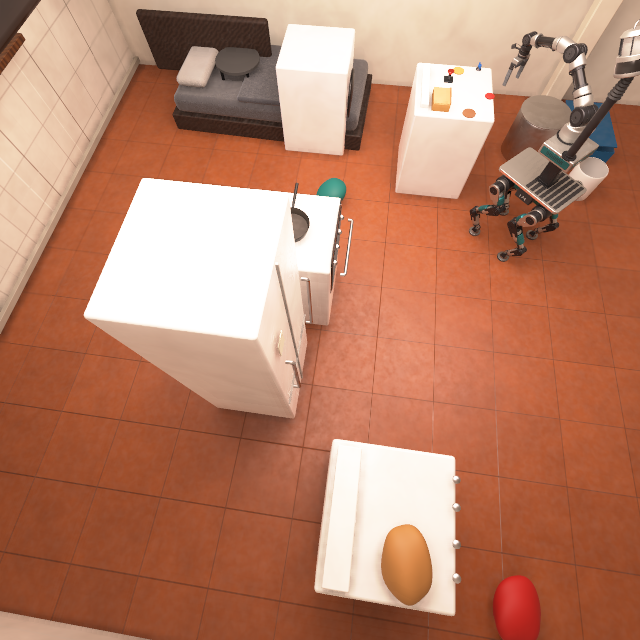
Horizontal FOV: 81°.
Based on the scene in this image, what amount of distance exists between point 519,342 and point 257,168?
9.519 ft

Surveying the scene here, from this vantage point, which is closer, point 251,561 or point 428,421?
point 251,561

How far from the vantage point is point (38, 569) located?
2.41 m

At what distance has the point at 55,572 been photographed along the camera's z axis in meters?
2.40

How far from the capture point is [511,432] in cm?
270.9

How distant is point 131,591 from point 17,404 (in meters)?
1.61

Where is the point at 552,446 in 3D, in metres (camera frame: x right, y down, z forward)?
(1.666, 0.906, 2.668)

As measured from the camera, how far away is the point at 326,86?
3.14 metres

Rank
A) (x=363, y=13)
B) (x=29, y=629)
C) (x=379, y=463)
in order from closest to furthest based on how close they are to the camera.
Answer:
(x=379, y=463) → (x=29, y=629) → (x=363, y=13)

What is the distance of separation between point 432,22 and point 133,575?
5.20 metres

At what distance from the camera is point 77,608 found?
2.32m

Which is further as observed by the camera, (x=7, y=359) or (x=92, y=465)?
(x=7, y=359)

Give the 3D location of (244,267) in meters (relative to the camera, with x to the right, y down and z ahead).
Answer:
(-0.266, -0.185, 1.310)

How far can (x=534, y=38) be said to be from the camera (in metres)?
2.39

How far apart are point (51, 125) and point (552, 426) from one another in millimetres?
4863

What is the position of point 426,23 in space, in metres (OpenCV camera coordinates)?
(1.033, -2.876, 3.612)

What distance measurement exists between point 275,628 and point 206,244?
2.35m

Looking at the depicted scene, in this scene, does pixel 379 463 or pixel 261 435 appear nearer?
pixel 379 463

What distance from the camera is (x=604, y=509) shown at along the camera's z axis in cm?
250.6

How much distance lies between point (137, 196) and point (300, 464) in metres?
2.00

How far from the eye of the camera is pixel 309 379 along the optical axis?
2.88 metres

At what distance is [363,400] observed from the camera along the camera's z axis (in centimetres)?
281.3

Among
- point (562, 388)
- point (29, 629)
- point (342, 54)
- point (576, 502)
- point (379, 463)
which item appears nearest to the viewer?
point (379, 463)
